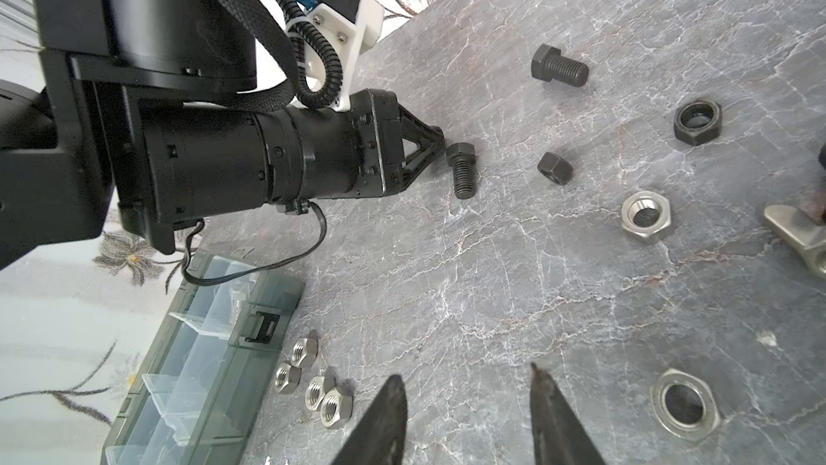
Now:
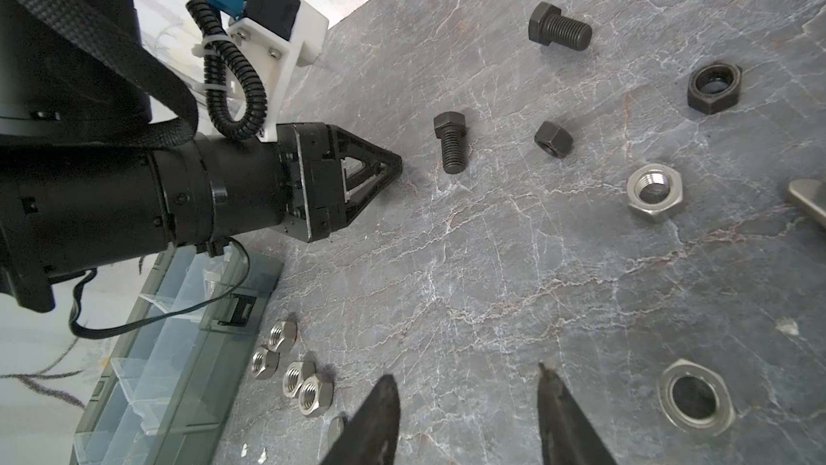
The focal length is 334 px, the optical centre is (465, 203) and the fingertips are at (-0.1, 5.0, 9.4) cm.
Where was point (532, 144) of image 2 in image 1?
[536, 172]
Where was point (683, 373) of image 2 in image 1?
[673, 382]
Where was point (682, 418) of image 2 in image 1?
[674, 423]
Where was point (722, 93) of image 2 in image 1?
[704, 127]
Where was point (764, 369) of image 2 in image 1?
[747, 377]
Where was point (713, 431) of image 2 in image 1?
[700, 435]
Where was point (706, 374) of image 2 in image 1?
[694, 382]
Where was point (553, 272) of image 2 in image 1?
[557, 290]
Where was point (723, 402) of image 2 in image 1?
[709, 408]
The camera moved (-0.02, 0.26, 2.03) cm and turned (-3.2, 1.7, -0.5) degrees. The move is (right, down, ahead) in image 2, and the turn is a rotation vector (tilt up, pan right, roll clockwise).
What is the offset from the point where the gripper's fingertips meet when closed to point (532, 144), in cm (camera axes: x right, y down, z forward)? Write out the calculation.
In image 1: (536, 172)
Lens distortion: small, but non-square pixels can throw off triangulation
Depth ≈ 22.2 cm
Right of the camera ≈ 4.4 cm
Down from the camera ≈ -3.6 cm
Offset = (right, down, depth) − fingertips = (4.4, -3.6, 22.2) − (-0.1, 5.0, 9.4) = (4.5, -8.6, 12.8) cm
Between the fingers? no
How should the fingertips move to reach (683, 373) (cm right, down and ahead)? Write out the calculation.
In image 1: (673, 382)
Lens distortion: small
Without the rotation = (673, 382) rotated by (3.2, -1.7, 0.5) degrees = (653, 357)
Shift in x = 653 − 683 = -30 px
Pixels from centre = 653 − 465 = 188 px
Depth = (focal length × move right − pixels from centre × move ahead) / shift = (334 × (-0.02) − 188 × 2.03) / (-30) = (-6.68 − 381.64) / (-30) = -388.32 / (-30) = 12.9 cm
Right of the camera ≈ 8.4 cm
Down from the camera ≈ 6.2 cm
Offset = (right, down, depth) − fingertips = (8.4, 6.2, 12.9) − (-0.1, 5.0, 9.4) = (8.5, 1.2, 3.5) cm
Between the fingers? no
